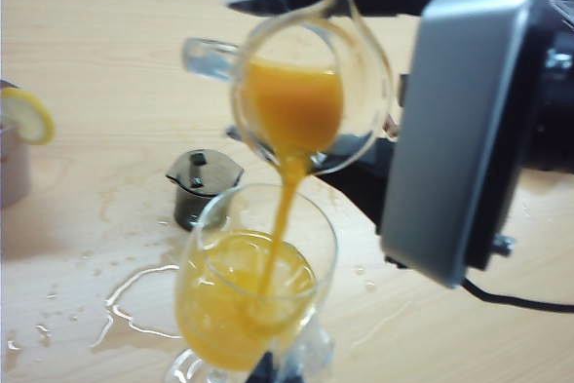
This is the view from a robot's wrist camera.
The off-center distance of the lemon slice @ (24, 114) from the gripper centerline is 0.21 m left.
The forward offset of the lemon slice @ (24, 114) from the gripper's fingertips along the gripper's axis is 0.25 m.
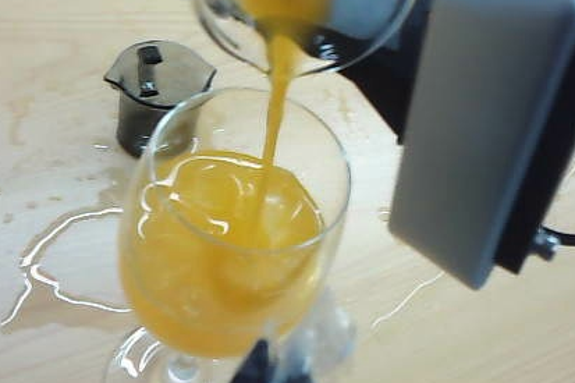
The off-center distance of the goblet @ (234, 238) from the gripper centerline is 0.03 m left.
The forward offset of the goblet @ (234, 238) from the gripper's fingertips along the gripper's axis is 0.11 m.
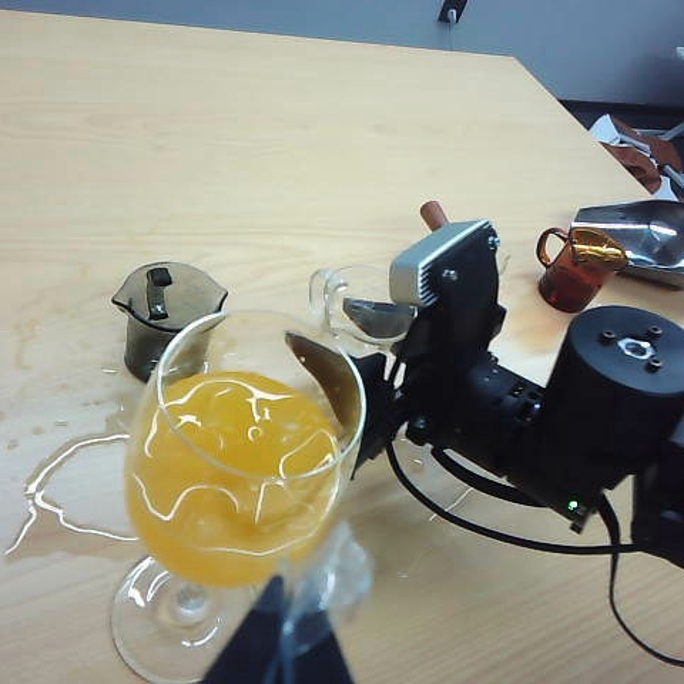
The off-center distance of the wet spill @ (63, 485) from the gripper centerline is 0.15 m left.
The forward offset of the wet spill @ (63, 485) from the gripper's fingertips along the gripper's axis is 0.21 m.
